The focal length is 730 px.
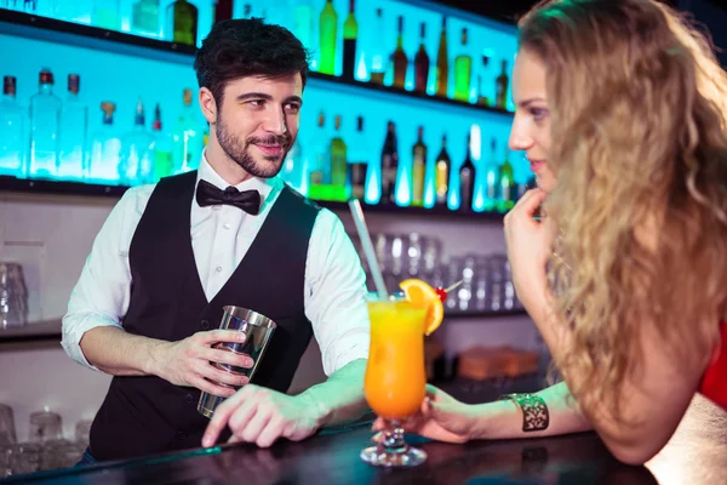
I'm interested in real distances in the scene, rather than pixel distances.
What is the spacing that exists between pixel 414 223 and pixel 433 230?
0.46 ft

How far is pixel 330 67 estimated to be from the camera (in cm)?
277

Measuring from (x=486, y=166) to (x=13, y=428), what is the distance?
2325 mm

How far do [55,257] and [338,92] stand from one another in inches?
49.4

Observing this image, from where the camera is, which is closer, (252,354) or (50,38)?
(252,354)

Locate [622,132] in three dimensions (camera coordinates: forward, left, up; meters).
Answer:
(1.08, -0.38, 0.16)

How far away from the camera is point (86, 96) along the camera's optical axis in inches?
96.7

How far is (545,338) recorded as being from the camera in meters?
1.14

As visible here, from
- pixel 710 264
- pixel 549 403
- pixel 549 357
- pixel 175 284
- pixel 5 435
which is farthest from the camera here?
pixel 549 357

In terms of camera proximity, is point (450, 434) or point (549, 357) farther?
point (549, 357)

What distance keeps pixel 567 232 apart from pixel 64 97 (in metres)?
1.87

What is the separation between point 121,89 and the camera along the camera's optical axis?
254 centimetres

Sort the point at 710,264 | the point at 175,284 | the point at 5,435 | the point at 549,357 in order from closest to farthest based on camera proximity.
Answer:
the point at 710,264, the point at 175,284, the point at 5,435, the point at 549,357

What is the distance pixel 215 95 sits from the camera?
6.44 feet

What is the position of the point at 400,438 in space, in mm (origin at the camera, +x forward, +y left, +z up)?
(1096, -56, -295)

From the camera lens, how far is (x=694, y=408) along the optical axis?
1.51 m

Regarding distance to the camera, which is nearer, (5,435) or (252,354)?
(252,354)

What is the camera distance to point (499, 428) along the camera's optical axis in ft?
3.94

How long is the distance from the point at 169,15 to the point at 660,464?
1.99 meters

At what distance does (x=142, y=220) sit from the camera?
6.40ft

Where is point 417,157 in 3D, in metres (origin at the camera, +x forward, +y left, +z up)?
(3.14, -0.23, 0.37)

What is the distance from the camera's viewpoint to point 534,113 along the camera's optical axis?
121cm

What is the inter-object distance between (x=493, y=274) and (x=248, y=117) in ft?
5.85
